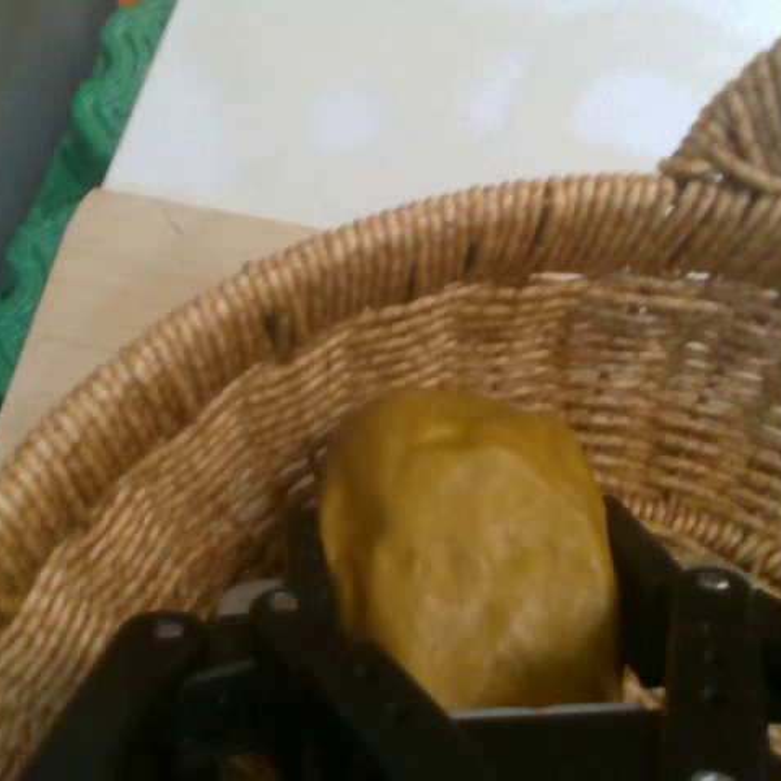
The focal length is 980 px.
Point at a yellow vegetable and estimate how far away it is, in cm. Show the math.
Position in the image: (469, 554)
Opposite edges: (326, 557), (607, 539)
Size in pixels = √((607 − 326)² + (557 − 539)²) = 282 px
True size ≈ 4.7 cm
Distance from the camera = focal length × true size / size in pixels = 980 × 4.7 / 282 = 16.3 cm
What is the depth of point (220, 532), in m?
0.214
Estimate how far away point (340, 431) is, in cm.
19.4
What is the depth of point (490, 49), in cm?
30.9
